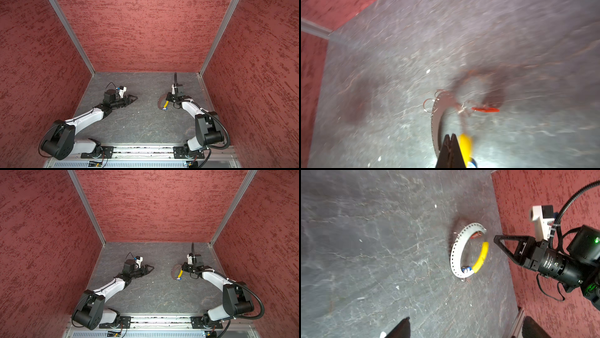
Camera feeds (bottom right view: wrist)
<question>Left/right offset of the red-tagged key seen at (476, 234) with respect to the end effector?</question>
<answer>1.2 inches to the right, more or less.</answer>
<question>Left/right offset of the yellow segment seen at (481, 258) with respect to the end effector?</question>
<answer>1.7 inches to the right, more or less.</answer>
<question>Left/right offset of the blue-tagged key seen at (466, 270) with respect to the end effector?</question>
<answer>0.1 inches to the right, more or less.</answer>
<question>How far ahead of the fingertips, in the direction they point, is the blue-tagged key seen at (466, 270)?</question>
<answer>8.9 inches along the approach axis.</answer>
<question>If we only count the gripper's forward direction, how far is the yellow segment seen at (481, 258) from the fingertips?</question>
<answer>Close to 10.0 inches.</answer>
